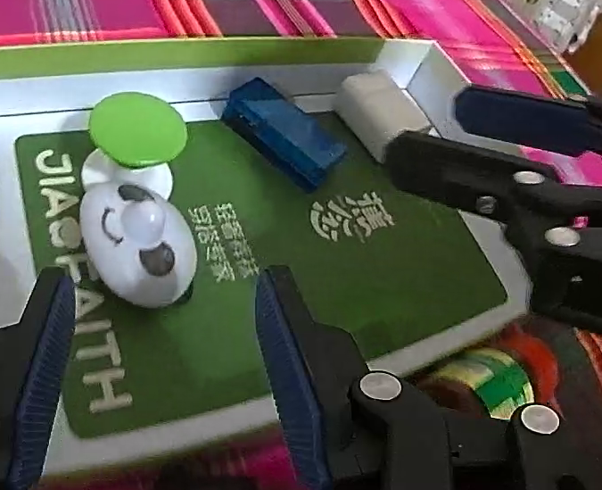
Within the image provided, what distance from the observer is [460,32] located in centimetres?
37.9

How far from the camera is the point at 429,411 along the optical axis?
8.2 centimetres

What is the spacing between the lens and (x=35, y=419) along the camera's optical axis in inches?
3.03

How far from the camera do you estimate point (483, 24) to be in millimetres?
408

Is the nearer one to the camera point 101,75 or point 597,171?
point 101,75

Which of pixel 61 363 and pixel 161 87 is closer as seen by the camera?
pixel 61 363

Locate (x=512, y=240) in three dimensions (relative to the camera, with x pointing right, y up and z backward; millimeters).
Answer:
(53, -1, -131)

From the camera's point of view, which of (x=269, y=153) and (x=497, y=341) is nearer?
(x=497, y=341)

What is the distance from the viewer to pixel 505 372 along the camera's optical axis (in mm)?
147

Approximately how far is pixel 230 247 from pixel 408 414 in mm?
125

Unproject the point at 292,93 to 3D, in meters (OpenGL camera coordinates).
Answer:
(-0.003, 0.070, -0.252)

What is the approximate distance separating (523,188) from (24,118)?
177 mm

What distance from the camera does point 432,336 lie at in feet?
0.688

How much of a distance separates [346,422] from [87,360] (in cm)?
9.9

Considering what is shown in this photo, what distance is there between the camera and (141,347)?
0.162m

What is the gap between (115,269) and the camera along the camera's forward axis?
0.499 ft

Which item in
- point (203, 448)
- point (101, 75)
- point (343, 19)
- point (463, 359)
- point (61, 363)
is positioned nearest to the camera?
point (61, 363)

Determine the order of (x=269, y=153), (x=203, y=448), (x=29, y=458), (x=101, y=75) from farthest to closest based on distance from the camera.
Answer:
(x=269, y=153), (x=101, y=75), (x=203, y=448), (x=29, y=458)

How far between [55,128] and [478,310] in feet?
0.618

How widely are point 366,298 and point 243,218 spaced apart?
0.056m

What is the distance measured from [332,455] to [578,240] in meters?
0.068

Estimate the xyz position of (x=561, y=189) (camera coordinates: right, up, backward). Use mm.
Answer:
(66, 10, -127)

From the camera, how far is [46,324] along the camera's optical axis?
0.092 metres
